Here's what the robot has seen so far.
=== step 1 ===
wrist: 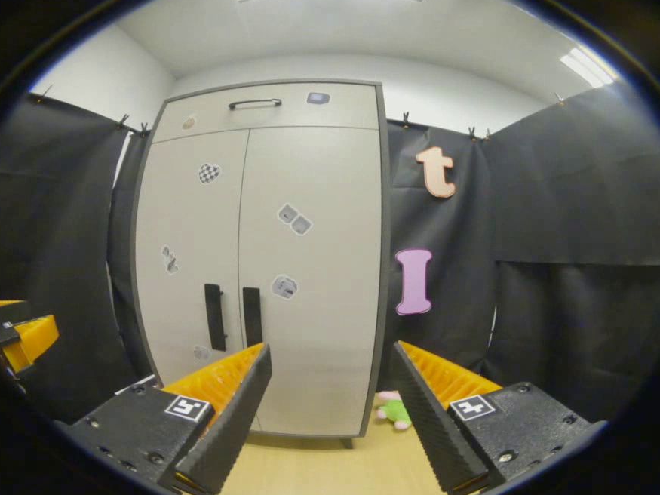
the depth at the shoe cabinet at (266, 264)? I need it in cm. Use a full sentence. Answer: Looking through the camera, the shoe cabinet at (266, 264) is about 40.7 cm away.
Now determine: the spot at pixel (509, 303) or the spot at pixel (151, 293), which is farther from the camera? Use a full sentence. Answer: Of the spot at pixel (509, 303) and the spot at pixel (151, 293), the camera is farther from the spot at pixel (509, 303).
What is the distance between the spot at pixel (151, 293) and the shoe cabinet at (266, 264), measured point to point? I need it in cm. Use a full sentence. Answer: A string stretched from the spot at pixel (151, 293) to the shoe cabinet at (266, 264) would measure 26.7 cm.
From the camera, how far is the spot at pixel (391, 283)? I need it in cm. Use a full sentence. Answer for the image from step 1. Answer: From the lens, the spot at pixel (391, 283) is about 96.3 cm away.
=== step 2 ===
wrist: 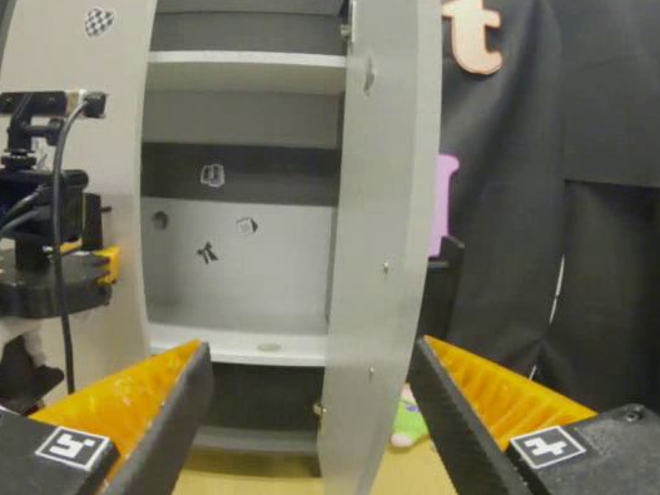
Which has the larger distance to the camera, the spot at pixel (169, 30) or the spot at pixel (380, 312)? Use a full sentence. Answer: Of the spot at pixel (169, 30) and the spot at pixel (380, 312), the one with the larger depth is the spot at pixel (169, 30).
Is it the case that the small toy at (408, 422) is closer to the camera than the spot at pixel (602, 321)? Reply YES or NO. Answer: YES
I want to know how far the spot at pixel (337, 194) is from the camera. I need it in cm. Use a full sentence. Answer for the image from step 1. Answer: The image puts the spot at pixel (337, 194) at a depth of 41.0 cm.
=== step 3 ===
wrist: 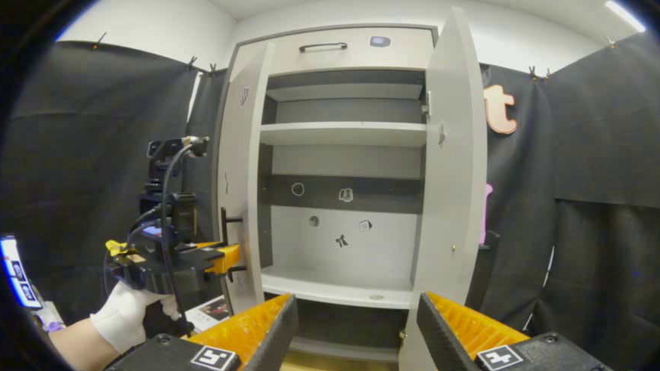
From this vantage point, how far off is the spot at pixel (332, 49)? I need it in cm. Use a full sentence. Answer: Along the camera's viewing axis, the spot at pixel (332, 49) is 49.2 cm out.
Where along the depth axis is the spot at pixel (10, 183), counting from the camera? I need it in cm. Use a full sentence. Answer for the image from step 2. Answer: The camera is separated from the spot at pixel (10, 183) by 20.3 cm.
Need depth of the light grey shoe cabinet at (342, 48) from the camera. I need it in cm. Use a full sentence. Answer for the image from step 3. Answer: Judging by eye, the light grey shoe cabinet at (342, 48) is 48.7 cm from the camera.
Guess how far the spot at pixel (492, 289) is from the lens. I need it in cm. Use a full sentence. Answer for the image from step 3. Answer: Judging by eye, the spot at pixel (492, 289) is 86.8 cm from the camera.
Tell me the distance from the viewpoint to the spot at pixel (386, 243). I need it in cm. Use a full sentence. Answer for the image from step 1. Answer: The range from the camera to the spot at pixel (386, 243) is 40.8 cm.
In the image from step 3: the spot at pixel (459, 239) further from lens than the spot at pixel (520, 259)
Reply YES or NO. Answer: NO
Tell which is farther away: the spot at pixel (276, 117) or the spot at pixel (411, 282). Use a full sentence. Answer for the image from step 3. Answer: Of the spot at pixel (276, 117) and the spot at pixel (411, 282), the camera is farther from the spot at pixel (276, 117).
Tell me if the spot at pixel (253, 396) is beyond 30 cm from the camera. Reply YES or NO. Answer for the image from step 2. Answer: YES
